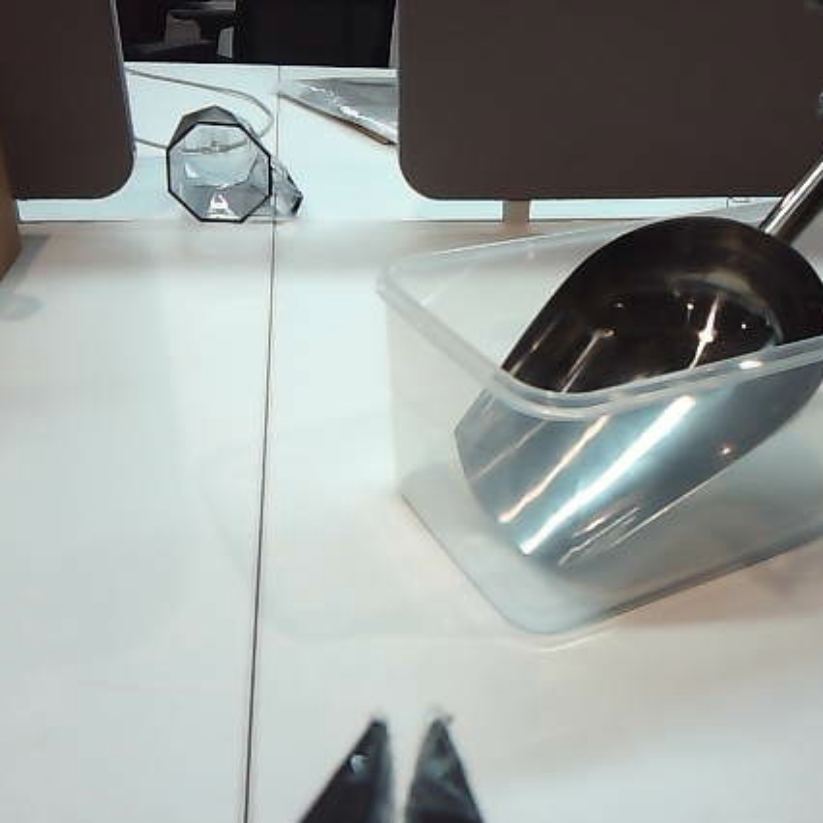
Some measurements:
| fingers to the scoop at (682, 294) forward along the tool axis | 259 millimetres |
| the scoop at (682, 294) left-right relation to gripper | Right |
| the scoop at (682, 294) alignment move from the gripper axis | 80 millimetres to the right, 50 millimetres down |
